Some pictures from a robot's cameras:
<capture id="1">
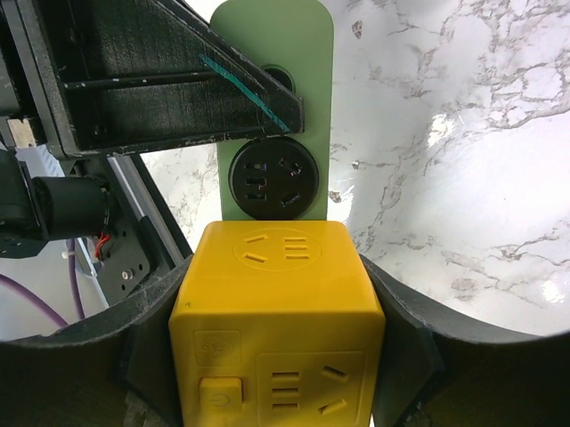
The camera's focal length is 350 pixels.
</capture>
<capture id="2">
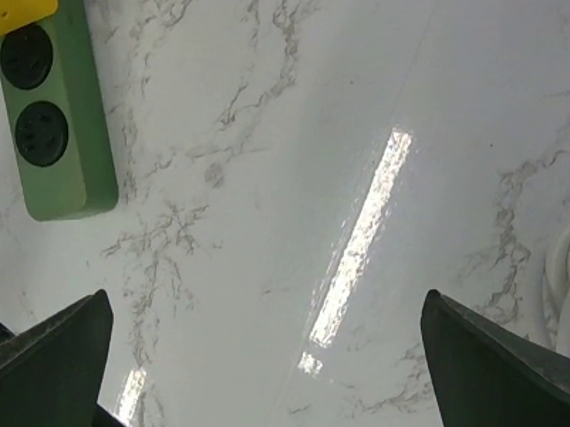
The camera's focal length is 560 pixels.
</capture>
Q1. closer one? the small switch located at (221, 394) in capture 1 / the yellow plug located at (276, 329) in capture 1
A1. small switch

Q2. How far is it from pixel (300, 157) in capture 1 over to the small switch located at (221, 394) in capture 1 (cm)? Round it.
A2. 10

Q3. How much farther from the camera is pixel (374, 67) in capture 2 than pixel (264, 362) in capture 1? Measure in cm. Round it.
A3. 17

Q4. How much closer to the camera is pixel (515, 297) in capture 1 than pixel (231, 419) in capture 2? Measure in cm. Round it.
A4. 12

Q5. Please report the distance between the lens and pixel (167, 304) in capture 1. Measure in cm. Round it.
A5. 9

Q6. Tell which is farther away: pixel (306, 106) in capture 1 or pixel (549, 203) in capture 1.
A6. pixel (549, 203) in capture 1

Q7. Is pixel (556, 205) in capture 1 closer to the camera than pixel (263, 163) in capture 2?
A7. yes

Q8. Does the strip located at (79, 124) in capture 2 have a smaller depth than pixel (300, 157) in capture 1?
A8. no

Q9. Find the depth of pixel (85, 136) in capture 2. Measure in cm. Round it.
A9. 31

